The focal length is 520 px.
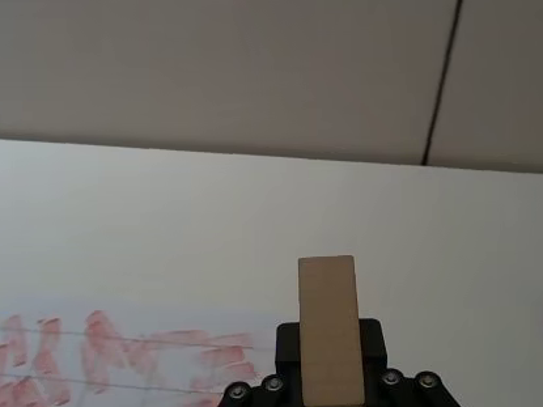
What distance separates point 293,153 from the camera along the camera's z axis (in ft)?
1.597

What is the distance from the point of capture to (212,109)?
46.4cm

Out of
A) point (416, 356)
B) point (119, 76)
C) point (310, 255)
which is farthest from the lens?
point (119, 76)

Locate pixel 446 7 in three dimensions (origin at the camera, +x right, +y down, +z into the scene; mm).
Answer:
(127, -143, 363)

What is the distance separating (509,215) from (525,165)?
0.070 meters

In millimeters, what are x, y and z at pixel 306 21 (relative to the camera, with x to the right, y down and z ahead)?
(27, -138, 389)

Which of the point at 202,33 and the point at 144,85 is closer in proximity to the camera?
the point at 202,33

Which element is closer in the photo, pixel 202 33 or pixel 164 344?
pixel 164 344

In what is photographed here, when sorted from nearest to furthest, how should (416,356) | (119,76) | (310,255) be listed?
(416,356) < (310,255) < (119,76)

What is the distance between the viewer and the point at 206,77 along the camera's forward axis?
17.31 inches

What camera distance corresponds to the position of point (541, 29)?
1.194ft

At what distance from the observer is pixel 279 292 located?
384mm

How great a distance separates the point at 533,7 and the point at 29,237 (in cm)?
42.0

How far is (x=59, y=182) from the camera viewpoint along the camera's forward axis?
46.2 centimetres

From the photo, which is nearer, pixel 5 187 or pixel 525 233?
pixel 525 233

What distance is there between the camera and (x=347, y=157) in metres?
0.481

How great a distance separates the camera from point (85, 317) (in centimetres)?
37.7

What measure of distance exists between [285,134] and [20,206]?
9.18 inches

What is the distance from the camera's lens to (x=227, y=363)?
13.73 inches

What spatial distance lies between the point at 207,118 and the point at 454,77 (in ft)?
0.713

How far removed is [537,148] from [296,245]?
237 millimetres

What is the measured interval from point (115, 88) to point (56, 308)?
0.194 meters

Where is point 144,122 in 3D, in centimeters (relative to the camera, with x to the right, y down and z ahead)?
(-11.6, -7.5, 48.5)
